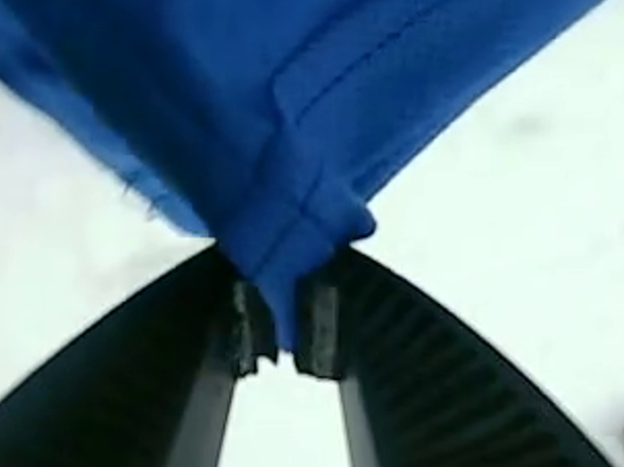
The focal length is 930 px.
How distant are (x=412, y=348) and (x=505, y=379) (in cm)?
1.2

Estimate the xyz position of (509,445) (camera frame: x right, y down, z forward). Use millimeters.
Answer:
(20, 21, 94)

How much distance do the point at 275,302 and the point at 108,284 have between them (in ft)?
0.25

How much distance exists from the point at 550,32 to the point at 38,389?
0.313ft

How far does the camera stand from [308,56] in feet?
0.49

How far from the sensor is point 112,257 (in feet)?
0.64

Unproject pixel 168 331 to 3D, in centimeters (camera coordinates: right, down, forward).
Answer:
(-1.7, 1.2, 11.5)

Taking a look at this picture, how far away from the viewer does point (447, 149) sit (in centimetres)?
17.3

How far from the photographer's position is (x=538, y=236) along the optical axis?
181 millimetres

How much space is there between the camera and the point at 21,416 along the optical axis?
0.10 m

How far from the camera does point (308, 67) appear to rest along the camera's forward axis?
0.487 ft

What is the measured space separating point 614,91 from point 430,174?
37mm

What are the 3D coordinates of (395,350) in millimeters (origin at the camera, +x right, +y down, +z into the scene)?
(10, 14, 112)

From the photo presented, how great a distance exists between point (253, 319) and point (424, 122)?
0.05m

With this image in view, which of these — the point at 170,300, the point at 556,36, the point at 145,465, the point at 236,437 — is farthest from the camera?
the point at 236,437

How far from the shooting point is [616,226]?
178 mm

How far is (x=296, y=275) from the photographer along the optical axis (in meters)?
0.13

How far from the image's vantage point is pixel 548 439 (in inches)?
3.73

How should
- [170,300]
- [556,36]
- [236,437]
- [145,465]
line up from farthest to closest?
[236,437] > [556,36] > [170,300] > [145,465]

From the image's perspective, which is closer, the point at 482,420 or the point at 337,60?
the point at 482,420

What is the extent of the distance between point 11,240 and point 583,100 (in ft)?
0.38

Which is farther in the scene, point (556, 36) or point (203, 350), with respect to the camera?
point (556, 36)

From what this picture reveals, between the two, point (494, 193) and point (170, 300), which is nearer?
point (170, 300)
